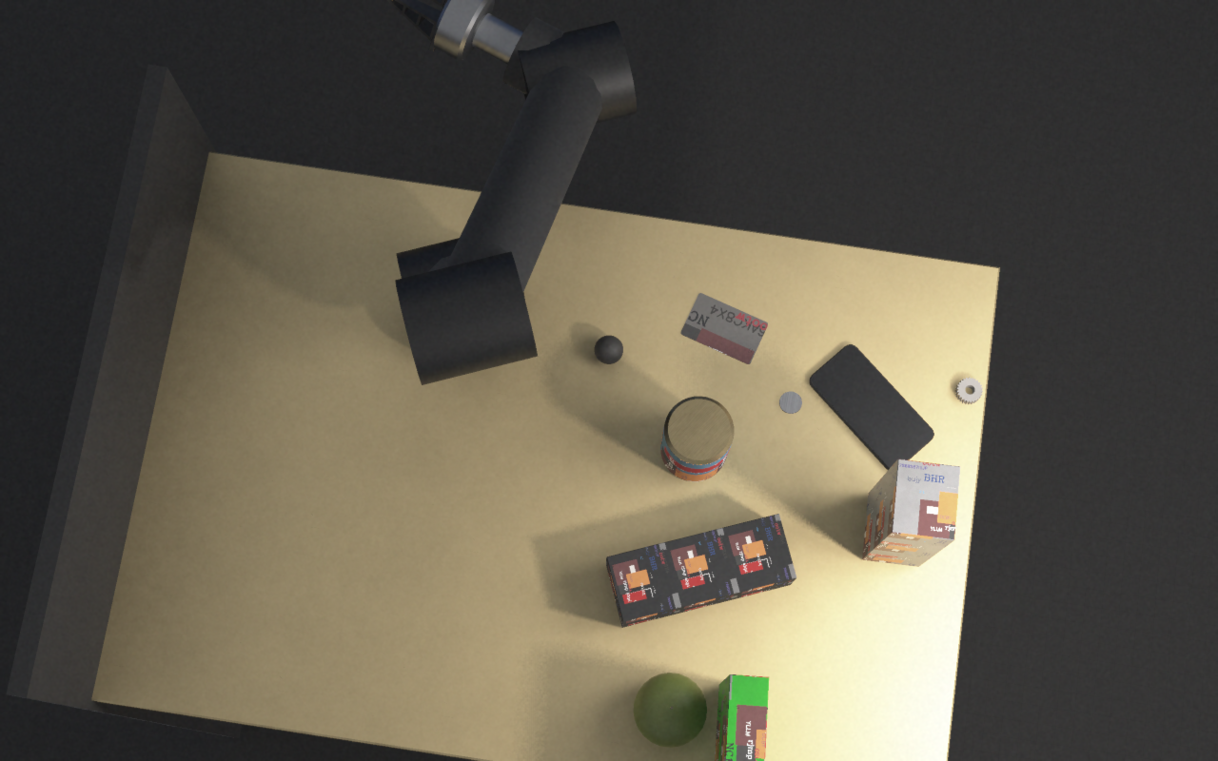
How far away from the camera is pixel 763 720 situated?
1.78m

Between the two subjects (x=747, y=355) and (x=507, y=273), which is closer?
(x=507, y=273)

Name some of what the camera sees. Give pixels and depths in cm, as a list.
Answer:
- coin (790, 402): 201.6 cm
- can (697, 439): 189.5 cm

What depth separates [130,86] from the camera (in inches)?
117.85

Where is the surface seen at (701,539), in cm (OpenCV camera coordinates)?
(9.8, 16.9, 191.5)

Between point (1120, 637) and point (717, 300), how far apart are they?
1.12 m

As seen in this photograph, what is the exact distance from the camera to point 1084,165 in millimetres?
2975

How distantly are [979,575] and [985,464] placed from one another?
0.577 ft

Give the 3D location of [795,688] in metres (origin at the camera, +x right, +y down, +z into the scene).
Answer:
(0.201, 0.332, 1.945)

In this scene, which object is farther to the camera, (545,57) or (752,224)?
(752,224)

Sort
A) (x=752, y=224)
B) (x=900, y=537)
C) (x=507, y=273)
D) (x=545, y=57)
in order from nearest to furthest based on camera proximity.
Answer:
(x=507, y=273) → (x=900, y=537) → (x=545, y=57) → (x=752, y=224)

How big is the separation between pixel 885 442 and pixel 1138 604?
1000mm

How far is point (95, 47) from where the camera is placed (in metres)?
3.01

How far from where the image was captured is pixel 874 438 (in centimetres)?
200.1

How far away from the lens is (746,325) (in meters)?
2.04

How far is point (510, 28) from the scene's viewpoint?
1.99 metres

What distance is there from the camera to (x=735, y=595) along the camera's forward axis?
193.0 cm

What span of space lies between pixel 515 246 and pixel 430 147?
1.27 metres
